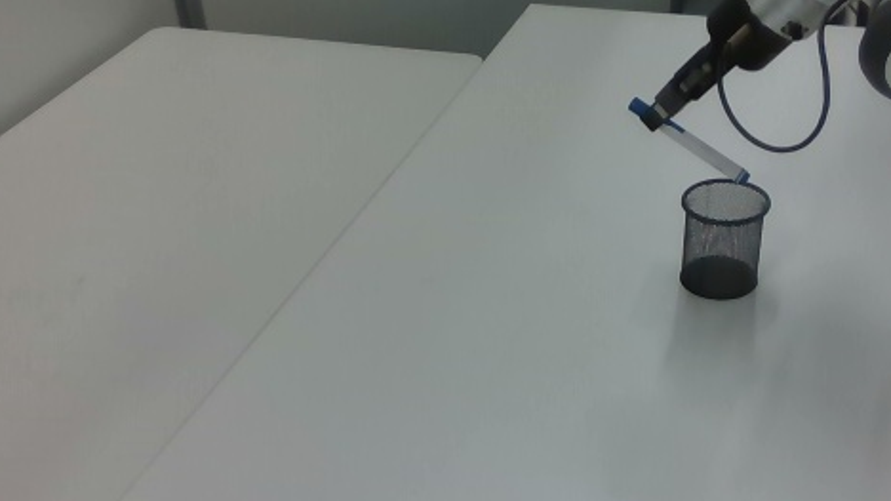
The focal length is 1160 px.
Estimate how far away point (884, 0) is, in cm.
95.3
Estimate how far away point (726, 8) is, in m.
1.062
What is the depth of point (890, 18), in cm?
92.5
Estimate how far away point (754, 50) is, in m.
1.059
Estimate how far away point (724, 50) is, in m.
1.071
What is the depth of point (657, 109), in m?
1.164
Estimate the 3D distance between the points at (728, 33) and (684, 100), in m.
0.072
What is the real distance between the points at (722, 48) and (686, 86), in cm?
4.7
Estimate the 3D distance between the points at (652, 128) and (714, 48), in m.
0.126
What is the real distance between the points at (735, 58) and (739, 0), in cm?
5.1
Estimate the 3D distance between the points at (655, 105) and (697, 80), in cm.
8.5
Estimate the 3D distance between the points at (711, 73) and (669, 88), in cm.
4.1
